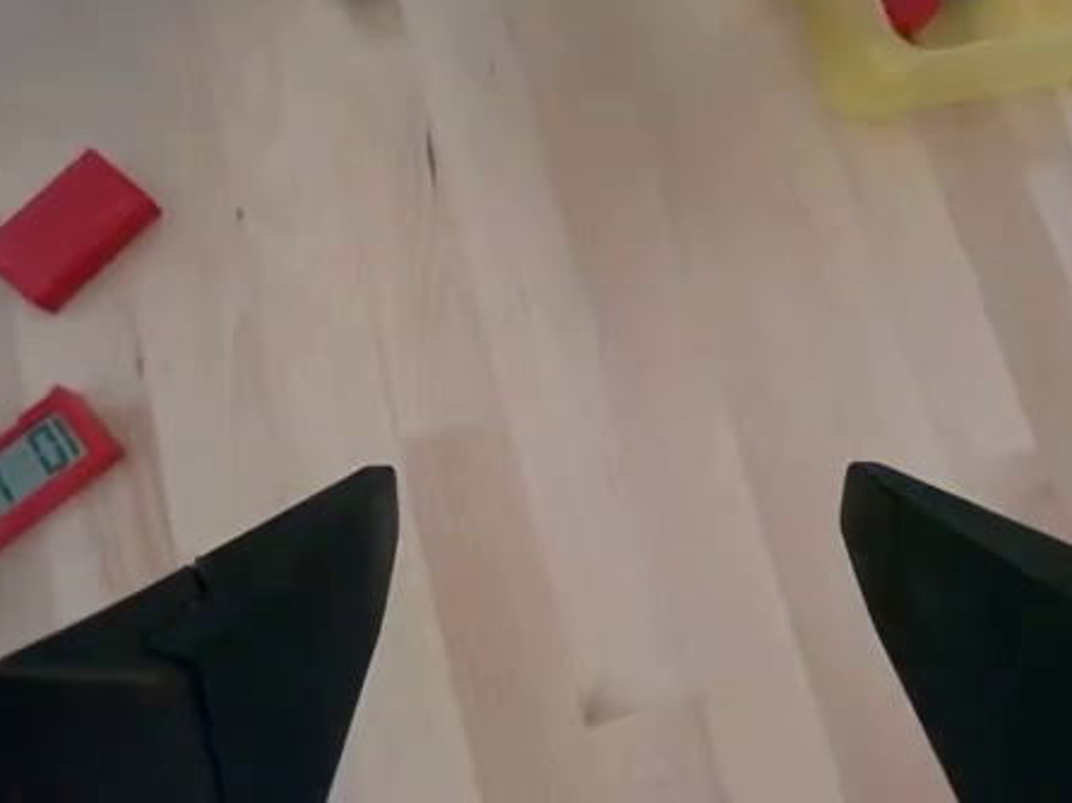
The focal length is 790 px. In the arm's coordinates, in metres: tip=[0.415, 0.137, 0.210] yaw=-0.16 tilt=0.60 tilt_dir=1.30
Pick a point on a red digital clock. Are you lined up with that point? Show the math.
Red digital clock: pixel (1, 489)
Going straight down, the gripper lands at: (542, 536)
Offset right in the picture ~ -0.207 m
Offset up in the picture ~ 0.015 m
Picture right, in the arm's axes = (cos(yaw), sin(yaw)) = (cos(-0.16), sin(-0.16)) = (0.987, -0.159)
Picture up, in the arm's axes = (-sin(yaw), cos(yaw)) = (0.159, 0.987)
Move = offset right * picture right + offset up * picture up = -0.207 * (0.987, -0.159) + 0.015 * (0.159, 0.987) = (-0.202, 0.048) m
Target = tip + move = (0.415, 0.137) + (-0.202, 0.048) = (0.213, 0.185) m
Distance to move = sqrt((-0.202)**2 + 0.048**2) = 0.208 m
Lined up (within 0.02 m)? 0.208 >= 0.02, so no
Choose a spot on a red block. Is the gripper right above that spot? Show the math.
Red block: pixel (87, 212)
Going straight down, the gripper lands at: (542, 536)
Offset right in the picture ~ -0.190 m
Offset up in the picture ~ 0.127 m
Picture right, in the arm's axes = (cos(yaw), sin(yaw)) = (cos(-0.16), sin(-0.16)) = (0.987, -0.159)
Picture up, in the arm's axes = (-sin(yaw), cos(yaw)) = (0.159, 0.987)
Move = offset right * picture right + offset up * picture up = -0.190 * (0.987, -0.159) + 0.127 * (0.159, 0.987) = (-0.167, 0.156) m
Target = tip + move = (0.415, 0.137) + (-0.167, 0.156) = (0.248, 0.293) m
Distance to move = sqrt((-0.167)**2 + 0.156**2) = 0.229 m
Lined up (within 0.02 m)? 0.229 >= 0.02, so no
